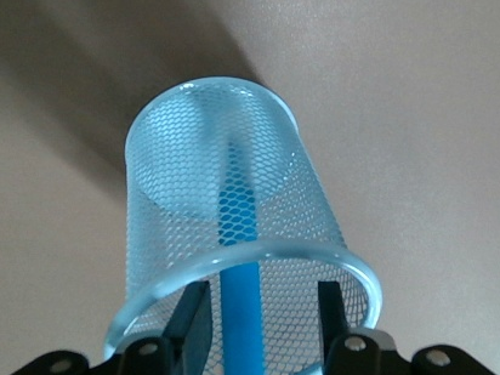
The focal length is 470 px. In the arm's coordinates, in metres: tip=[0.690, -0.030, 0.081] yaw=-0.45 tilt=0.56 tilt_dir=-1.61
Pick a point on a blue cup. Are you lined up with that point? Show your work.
Blue cup: pixel (221, 208)
Spot straight below the gripper: (230, 167)
Error right in the image ~ -0.011 m
Error up in the image ~ 0.049 m, ignoring height (the point only appears below the landing spot because of the viewpoint)
Image right, in the arm's axes = (cos(yaw), sin(yaw)) = (cos(-0.45), sin(-0.45)) = (0.900, -0.435)
Image up, in the arm's axes = (-sin(yaw), cos(yaw)) = (0.435, 0.900)
Move = error right * image right + error up * image up = -0.011 * (0.900, -0.435) + 0.049 * (0.435, 0.900) = (0.011, 0.049) m
Target = tip + move = (0.690, -0.030) + (0.011, 0.049) = (0.701, 0.019) m
Distance to move = sqrt(0.011**2 + 0.049**2) = 0.050 m
Lined up (within 0.02 m)? 0.050 >= 0.02, so no
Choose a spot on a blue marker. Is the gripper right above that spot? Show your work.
Blue marker: pixel (237, 329)
Spot straight below the gripper: (230, 167)
Error right in the image ~ -0.011 m
Error up in the image ~ 0.011 m, ignoring height (the point only appears below the landing spot because of the viewpoint)
Image right, in the arm's axes = (cos(yaw), sin(yaw)) = (cos(-0.45), sin(-0.45)) = (0.900, -0.435)
Image up, in the arm's axes = (-sin(yaw), cos(yaw)) = (0.435, 0.900)
Move = error right * image right + error up * image up = -0.011 * (0.900, -0.435) + 0.011 * (0.435, 0.900) = (-0.005, 0.015) m
Target = tip + move = (0.690, -0.030) + (-0.005, 0.015) = (0.685, -0.015) m
Distance to move = sqrt((-0.005)**2 + 0.015**2) = 0.016 m
Lined up (within 0.02 m)? 0.016 < 0.02, so yes
